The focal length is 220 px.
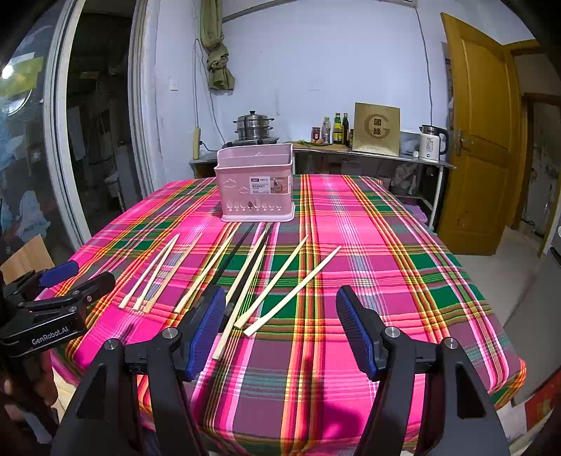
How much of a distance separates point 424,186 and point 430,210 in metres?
0.226

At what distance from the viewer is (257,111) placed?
1596mm

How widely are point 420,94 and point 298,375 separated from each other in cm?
196.9

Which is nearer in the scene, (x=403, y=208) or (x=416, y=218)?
(x=416, y=218)

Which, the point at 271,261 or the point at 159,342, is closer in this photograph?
the point at 159,342

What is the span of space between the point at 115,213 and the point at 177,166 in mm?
1701

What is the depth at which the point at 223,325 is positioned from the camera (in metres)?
0.204

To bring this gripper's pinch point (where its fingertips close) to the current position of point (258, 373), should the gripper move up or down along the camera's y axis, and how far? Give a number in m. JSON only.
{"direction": "down", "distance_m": 0.082}

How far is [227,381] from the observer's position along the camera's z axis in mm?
150

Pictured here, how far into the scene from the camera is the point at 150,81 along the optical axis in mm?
897

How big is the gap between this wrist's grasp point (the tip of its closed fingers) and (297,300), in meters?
0.113

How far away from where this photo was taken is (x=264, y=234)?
0.368 metres

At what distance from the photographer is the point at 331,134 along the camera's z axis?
5.054 ft

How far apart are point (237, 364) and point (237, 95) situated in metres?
1.945

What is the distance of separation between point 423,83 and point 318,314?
6.390 feet

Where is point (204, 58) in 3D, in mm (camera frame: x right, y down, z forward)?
(-602, -1439, 1230)

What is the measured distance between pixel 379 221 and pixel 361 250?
12.0 centimetres

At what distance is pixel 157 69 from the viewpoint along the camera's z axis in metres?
0.879

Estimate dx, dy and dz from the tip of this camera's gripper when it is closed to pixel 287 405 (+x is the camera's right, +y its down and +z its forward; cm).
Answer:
(0.5, 9.7, 0.1)

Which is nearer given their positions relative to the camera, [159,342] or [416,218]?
[159,342]

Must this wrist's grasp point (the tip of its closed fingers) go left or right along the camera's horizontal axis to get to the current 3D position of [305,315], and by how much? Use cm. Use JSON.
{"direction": "right", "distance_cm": 2.7}

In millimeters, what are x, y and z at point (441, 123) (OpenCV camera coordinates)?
(1355, -928, 1233)

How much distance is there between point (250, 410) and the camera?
126 millimetres

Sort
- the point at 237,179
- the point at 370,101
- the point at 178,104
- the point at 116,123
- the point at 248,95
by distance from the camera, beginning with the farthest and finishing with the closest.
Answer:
the point at 116,123 > the point at 248,95 > the point at 370,101 > the point at 178,104 > the point at 237,179

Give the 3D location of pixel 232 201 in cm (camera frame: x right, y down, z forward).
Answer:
(-9.1, -6.5, 41.2)

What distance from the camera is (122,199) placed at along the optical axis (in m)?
1.915

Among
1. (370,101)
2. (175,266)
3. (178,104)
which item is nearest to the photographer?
(175,266)
